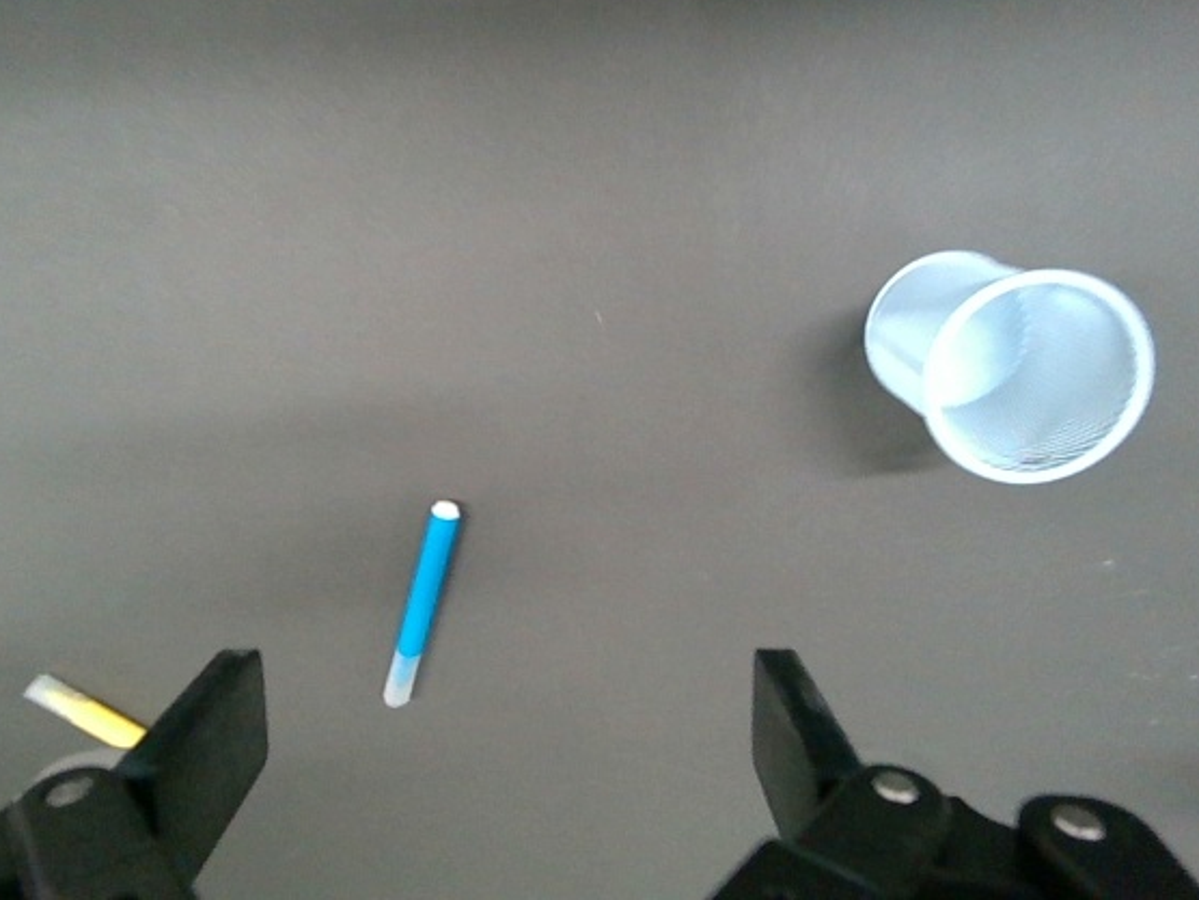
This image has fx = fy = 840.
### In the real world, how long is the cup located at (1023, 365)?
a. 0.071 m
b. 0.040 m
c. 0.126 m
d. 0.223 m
c

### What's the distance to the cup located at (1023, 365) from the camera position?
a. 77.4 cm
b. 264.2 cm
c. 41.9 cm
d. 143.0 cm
c

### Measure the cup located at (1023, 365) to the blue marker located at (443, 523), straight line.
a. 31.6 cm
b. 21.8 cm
a

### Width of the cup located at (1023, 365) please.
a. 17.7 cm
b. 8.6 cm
b

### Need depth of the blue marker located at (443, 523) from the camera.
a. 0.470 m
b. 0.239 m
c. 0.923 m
a

